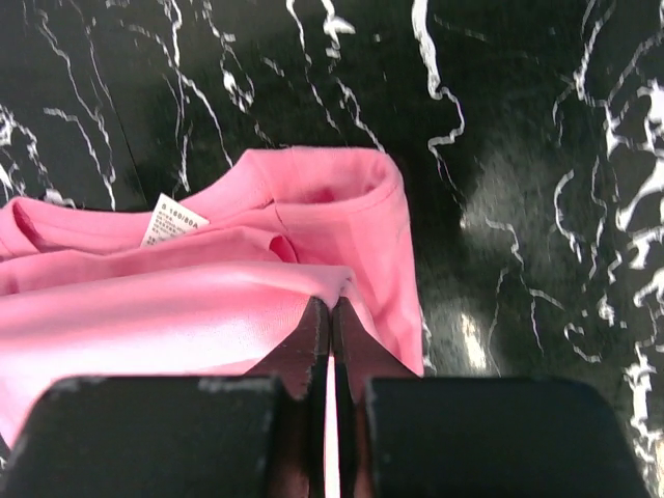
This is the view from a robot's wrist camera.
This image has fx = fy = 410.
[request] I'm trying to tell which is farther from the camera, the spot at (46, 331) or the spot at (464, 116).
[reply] The farther one is the spot at (46, 331).
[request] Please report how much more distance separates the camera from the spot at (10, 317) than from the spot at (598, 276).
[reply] Roughly 1.3 inches.
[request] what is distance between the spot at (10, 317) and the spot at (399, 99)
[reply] Around 9.1 inches.
